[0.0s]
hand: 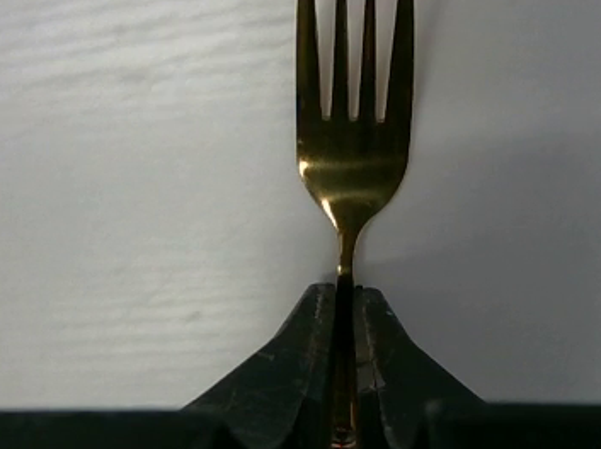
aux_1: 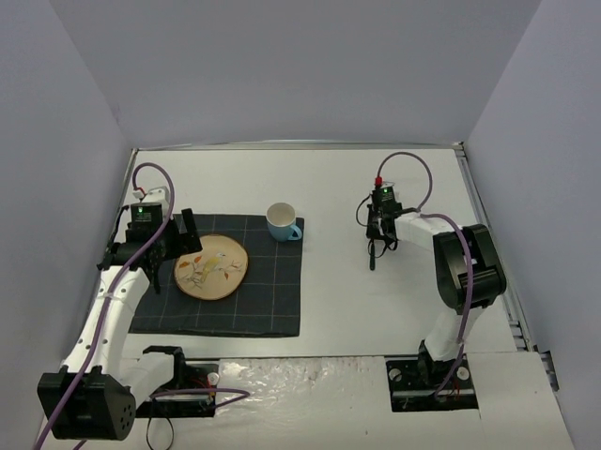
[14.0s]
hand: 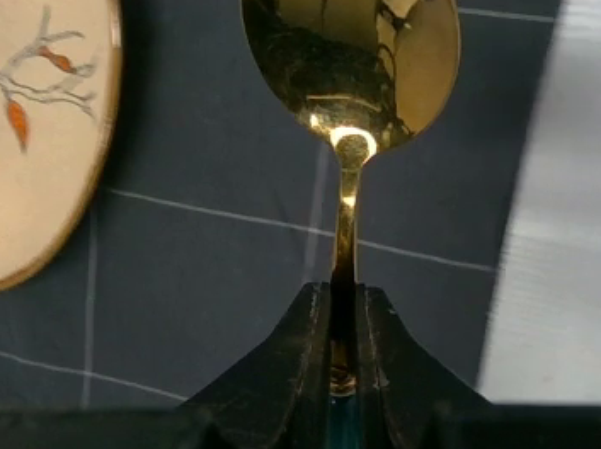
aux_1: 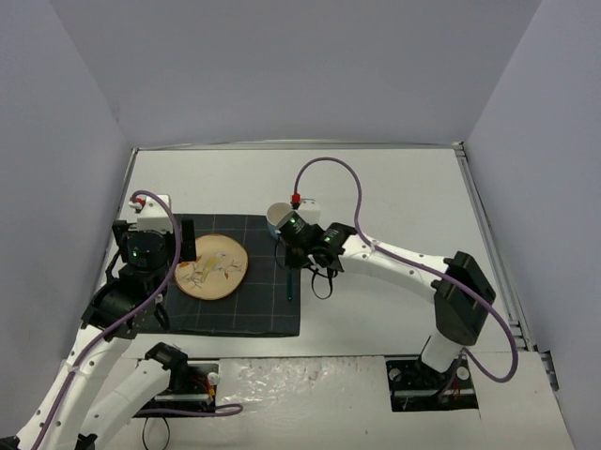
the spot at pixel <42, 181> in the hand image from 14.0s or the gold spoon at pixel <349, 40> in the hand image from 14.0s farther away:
The spot at pixel <42, 181> in the hand image from 14.0s
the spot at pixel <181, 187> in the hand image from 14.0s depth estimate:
27.1 cm
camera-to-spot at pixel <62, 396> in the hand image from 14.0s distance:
31.8 cm
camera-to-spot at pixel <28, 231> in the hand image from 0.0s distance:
15.4 cm
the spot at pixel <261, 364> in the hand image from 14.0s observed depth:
9.8 cm
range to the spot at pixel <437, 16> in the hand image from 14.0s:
11.7 cm
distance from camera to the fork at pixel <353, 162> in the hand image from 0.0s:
13.3 cm
